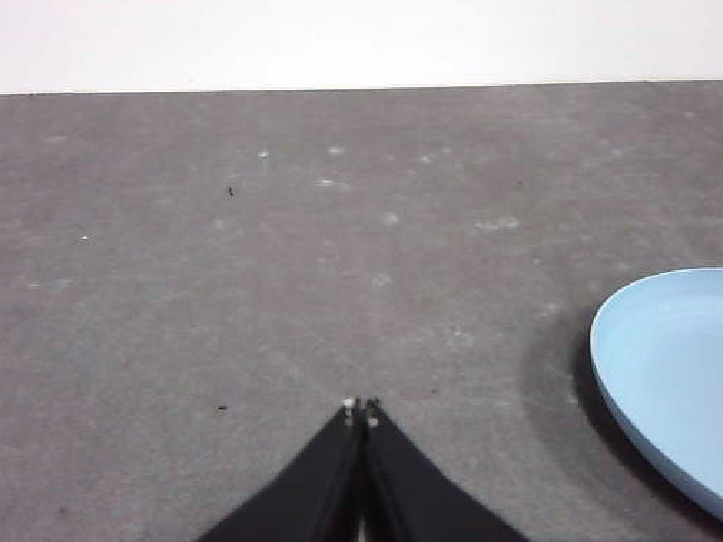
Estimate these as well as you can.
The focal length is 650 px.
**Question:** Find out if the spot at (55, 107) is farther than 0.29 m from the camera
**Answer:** Yes

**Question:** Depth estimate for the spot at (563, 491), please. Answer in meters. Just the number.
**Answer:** 0.264

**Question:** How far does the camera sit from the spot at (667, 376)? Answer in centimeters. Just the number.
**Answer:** 32.1

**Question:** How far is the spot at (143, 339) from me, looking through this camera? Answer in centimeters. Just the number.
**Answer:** 33.9

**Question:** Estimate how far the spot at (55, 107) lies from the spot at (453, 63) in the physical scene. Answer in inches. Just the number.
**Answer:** 16.8

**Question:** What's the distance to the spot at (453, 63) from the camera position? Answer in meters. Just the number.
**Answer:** 0.747

